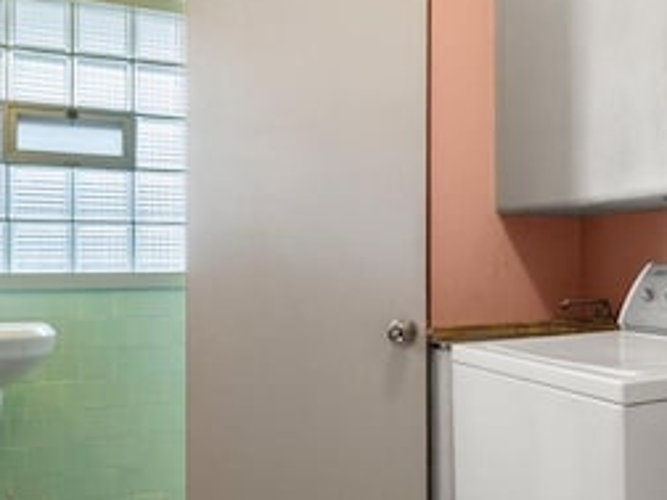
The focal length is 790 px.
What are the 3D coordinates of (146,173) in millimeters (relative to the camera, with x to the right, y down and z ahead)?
(-692, -293, 3409)

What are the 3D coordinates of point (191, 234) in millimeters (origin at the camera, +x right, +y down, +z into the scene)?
(-343, -36, 2206)

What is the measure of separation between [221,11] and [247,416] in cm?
106

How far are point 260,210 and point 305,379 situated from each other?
0.46m

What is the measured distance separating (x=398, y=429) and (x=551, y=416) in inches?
26.9

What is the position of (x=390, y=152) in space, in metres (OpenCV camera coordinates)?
(0.16, -0.25, 2.08)

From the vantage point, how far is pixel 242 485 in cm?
214

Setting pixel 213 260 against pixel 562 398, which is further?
pixel 213 260

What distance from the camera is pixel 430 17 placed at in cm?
226

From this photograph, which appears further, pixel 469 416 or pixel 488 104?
pixel 488 104

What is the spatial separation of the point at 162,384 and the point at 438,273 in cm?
141

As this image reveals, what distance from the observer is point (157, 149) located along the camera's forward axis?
11.3 feet

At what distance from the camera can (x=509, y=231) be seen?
2431 millimetres

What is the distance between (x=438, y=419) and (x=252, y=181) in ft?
2.58

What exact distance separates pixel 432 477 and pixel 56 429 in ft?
5.53

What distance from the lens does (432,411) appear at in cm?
205

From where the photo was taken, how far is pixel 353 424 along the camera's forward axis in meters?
2.07

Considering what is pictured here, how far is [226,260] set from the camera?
7.15ft

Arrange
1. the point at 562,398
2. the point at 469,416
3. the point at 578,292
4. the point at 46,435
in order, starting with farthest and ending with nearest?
the point at 46,435 > the point at 578,292 > the point at 469,416 > the point at 562,398

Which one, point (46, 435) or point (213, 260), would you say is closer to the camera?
point (213, 260)

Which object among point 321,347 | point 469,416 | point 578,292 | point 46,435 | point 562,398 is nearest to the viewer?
point 562,398

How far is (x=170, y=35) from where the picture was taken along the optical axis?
346 centimetres

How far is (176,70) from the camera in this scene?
3454 mm
